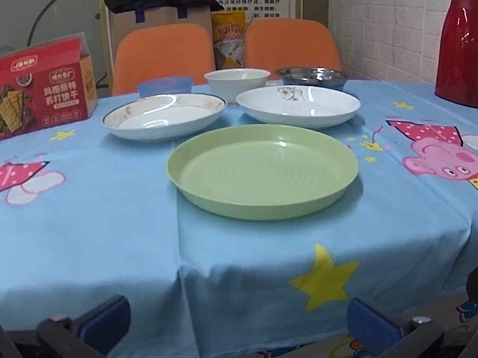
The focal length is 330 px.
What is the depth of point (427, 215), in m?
0.26
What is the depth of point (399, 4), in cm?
87.0
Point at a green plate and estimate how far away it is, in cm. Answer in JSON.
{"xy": [262, 170], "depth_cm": 33.2}
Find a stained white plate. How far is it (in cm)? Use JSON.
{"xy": [164, 116], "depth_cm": 48.8}
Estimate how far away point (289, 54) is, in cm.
110.5
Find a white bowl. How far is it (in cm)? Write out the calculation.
Position in the image: (237, 84)
Endpoints: (210, 87), (265, 84)
Size in the image = √((265 − 210)² + (87 − 84)²) = 55 px
Real size ≈ 9.3 cm
Distance from the camera = focal length × real size ÷ size in the image = 330 × 9.3 ÷ 55 = 55.8 cm
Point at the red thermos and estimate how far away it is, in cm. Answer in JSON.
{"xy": [467, 45], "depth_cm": 54.1}
